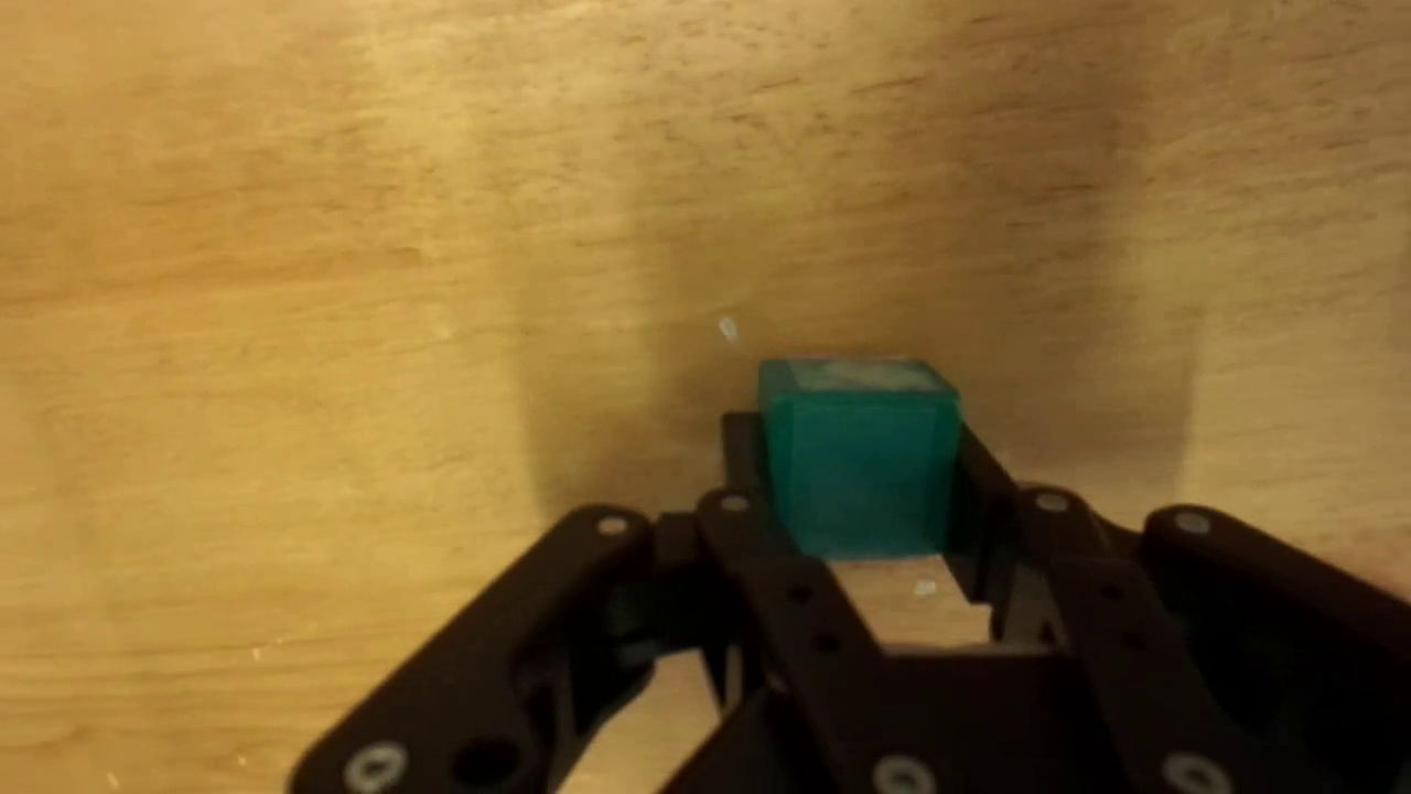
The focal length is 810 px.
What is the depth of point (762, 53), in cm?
15.0
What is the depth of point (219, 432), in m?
0.184
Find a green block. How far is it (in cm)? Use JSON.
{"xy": [864, 474], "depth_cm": 14.4}
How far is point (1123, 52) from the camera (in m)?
0.146
